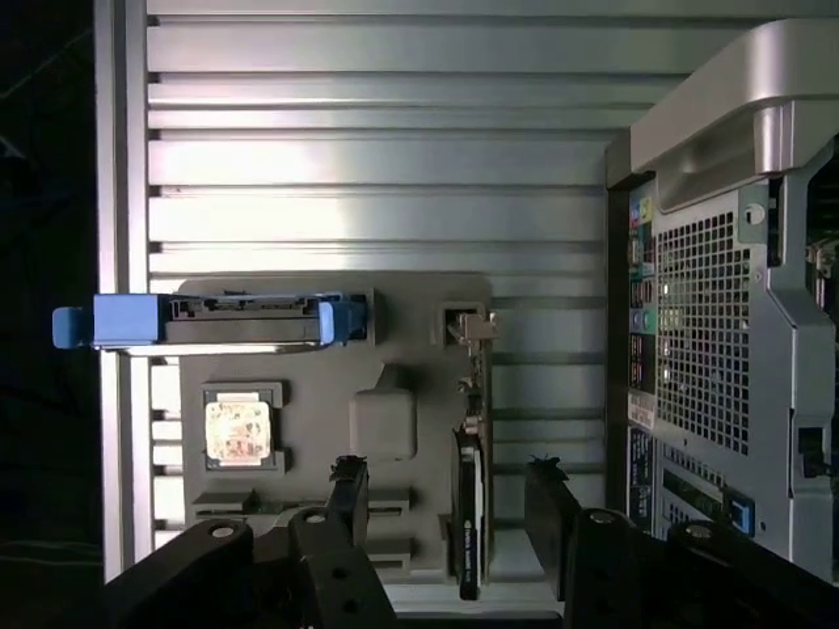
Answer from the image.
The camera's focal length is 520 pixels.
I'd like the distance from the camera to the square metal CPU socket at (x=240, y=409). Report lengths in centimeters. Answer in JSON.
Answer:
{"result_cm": 34.6}
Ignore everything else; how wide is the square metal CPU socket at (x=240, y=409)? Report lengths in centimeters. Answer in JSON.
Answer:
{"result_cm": 4.9}
